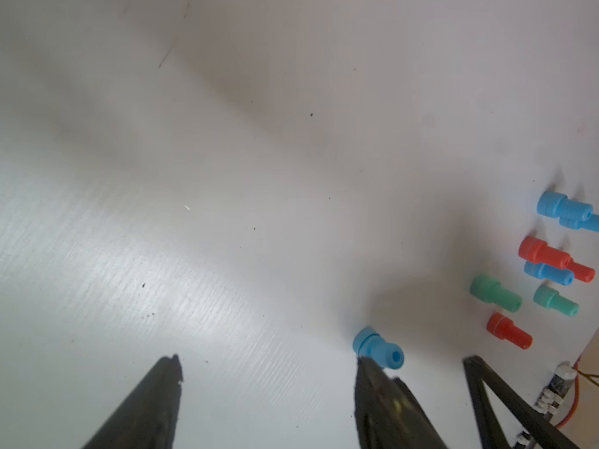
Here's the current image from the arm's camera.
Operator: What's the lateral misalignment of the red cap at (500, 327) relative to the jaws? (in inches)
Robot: 11.2 in right
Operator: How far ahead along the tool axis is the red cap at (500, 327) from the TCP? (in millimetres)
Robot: 191 mm
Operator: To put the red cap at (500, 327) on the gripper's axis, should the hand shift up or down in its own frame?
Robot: down
